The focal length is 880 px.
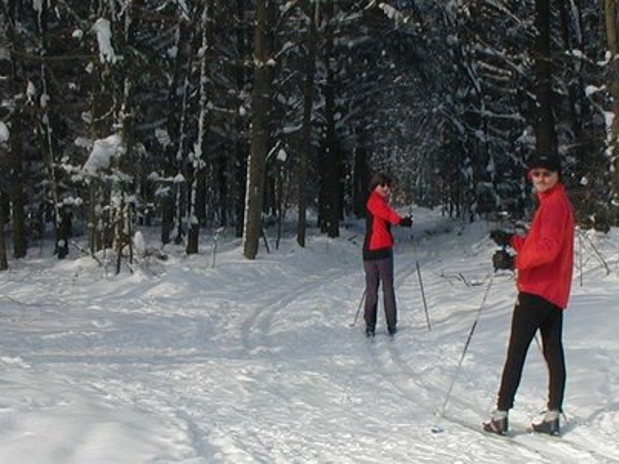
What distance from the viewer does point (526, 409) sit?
6.59m

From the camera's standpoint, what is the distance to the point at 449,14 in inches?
924

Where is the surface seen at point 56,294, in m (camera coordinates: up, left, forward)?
(-1.03, 4.19, 14.66)

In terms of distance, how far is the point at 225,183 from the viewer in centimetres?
3861

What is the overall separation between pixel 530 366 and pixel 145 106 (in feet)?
71.6

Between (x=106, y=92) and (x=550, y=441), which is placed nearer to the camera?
(x=550, y=441)

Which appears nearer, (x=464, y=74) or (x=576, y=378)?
(x=576, y=378)

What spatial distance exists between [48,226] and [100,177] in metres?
25.8

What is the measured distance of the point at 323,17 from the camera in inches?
924

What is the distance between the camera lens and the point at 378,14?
2547 cm

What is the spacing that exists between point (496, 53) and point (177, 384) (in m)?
14.0

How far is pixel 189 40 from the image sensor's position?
938 inches

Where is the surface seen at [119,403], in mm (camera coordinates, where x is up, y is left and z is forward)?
(-1209, 1344, 6249)

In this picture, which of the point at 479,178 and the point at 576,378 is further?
the point at 479,178

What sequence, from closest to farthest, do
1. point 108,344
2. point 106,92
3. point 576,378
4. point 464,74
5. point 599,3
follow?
1. point 576,378
2. point 108,344
3. point 106,92
4. point 599,3
5. point 464,74

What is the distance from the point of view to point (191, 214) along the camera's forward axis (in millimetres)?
22434

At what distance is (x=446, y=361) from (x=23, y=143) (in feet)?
59.8

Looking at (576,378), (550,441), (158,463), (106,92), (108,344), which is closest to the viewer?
(158,463)

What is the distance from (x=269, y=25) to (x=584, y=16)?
426 inches

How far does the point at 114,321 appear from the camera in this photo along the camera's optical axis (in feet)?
37.5

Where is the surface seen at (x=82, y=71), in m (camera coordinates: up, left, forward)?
(4.24, 6.00, 23.40)

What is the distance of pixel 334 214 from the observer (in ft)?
94.0

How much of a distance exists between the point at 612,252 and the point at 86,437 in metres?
12.5
